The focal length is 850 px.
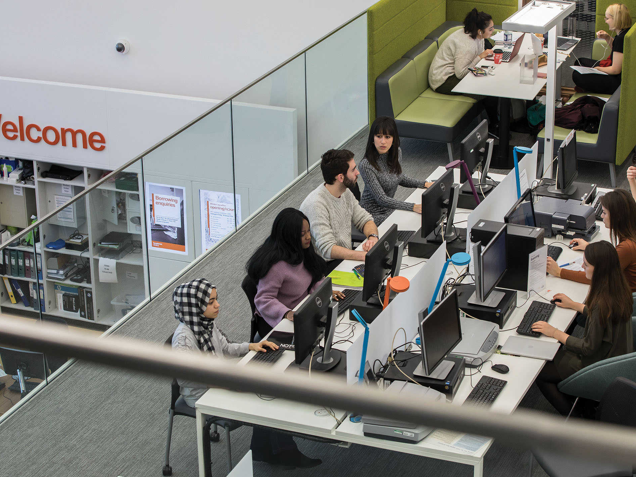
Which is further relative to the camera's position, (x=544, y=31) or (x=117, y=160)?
(x=117, y=160)

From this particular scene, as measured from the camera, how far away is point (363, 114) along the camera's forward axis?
7.62m

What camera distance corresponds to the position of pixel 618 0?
781cm

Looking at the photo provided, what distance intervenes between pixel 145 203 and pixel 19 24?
7.27 metres

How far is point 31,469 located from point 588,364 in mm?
2753

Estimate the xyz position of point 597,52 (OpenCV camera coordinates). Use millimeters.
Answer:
(2509, -1670, 7586)

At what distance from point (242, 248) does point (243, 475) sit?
3.43 m

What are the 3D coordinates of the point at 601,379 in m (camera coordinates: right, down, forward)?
(1.26, 0.63, 3.76)

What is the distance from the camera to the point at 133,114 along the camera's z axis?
10871 millimetres

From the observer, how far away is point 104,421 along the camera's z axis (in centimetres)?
459

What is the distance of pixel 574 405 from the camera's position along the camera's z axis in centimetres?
390

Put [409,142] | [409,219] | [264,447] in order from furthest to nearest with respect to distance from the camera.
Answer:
[409,142] > [409,219] > [264,447]

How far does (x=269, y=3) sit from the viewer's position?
1021 centimetres

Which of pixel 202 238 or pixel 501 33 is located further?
pixel 501 33

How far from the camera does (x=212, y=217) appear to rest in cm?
598

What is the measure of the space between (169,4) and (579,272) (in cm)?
769

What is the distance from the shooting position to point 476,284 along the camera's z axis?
4.08m

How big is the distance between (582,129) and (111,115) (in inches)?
252

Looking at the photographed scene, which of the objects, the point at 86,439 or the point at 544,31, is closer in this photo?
the point at 86,439

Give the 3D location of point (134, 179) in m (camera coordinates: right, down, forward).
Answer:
(-1.21, -0.39, 5.69)

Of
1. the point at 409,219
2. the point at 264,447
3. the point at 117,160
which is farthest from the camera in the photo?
the point at 117,160

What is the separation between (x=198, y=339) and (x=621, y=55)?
4.60 m

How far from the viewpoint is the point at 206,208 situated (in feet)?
19.3
